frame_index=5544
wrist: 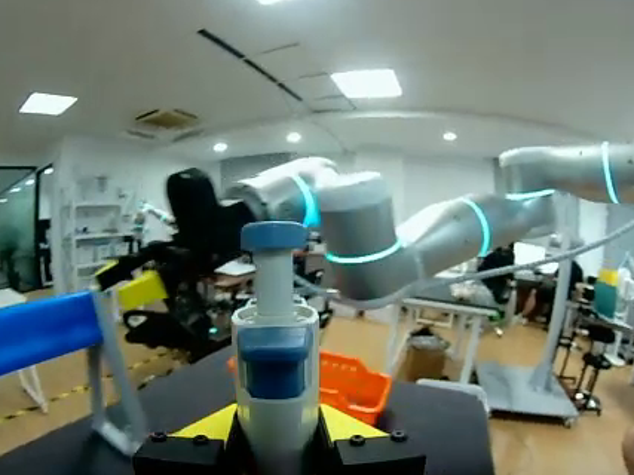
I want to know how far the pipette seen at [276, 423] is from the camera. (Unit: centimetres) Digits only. 8
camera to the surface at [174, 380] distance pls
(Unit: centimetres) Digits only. 59
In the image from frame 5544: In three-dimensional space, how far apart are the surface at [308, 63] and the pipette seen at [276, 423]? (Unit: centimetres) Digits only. 304
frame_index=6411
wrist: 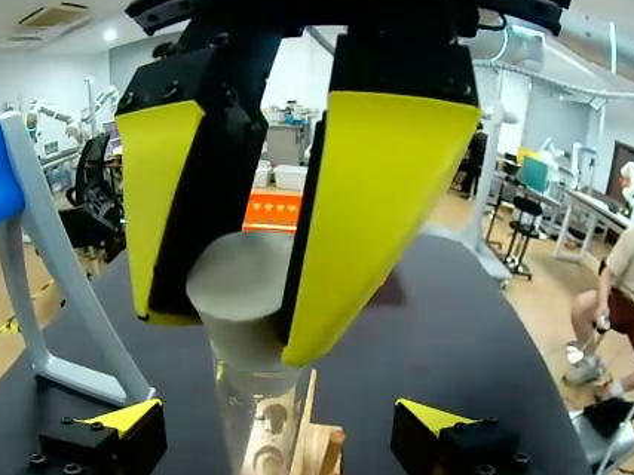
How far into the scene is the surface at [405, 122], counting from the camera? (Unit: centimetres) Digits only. 7
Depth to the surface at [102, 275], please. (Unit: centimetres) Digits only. 42
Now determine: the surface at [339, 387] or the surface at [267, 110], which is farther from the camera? surface at [267, 110]
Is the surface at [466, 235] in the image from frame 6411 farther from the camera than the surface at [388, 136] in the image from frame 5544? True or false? false
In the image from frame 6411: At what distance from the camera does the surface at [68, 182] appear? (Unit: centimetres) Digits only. 374
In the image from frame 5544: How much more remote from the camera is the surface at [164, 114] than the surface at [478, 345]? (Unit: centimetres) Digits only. 59
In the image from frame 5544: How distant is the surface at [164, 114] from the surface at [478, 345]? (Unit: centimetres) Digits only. 470
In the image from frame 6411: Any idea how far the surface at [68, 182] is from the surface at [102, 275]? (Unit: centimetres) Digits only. 489
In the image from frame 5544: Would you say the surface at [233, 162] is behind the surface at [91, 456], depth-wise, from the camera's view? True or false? true
